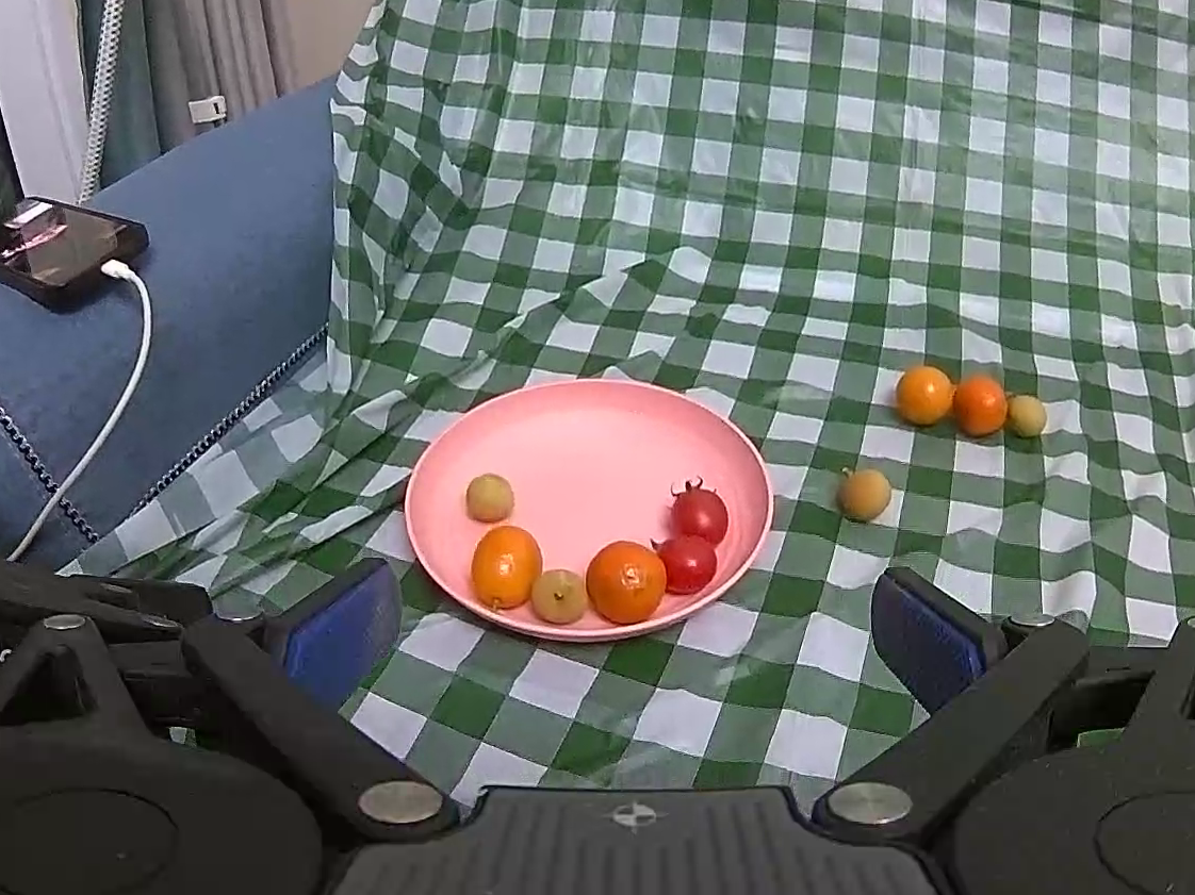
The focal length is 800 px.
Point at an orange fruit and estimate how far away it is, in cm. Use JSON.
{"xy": [624, 577], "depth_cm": 36.3}
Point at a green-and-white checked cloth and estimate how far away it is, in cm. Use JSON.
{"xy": [760, 106], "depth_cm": 67.5}
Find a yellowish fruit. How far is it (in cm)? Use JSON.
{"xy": [867, 491], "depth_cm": 42.8}
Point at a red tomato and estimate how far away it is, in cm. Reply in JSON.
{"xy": [701, 515], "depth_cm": 41.0}
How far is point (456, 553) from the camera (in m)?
0.407
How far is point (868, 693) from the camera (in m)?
0.336
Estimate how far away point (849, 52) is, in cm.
65.2
